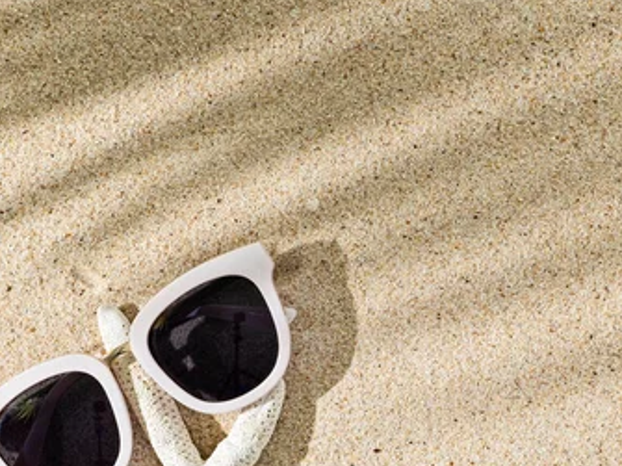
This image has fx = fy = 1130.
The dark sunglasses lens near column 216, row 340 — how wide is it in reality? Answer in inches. Maybe 1.9 inches.
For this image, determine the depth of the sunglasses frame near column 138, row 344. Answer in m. Approximately 0.457 metres.
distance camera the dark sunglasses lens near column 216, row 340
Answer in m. That's 0.460 metres.
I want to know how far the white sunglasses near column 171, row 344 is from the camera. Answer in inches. 18.1 inches, roughly.
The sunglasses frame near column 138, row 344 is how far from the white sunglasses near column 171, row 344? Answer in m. I'd say 0.013 metres.
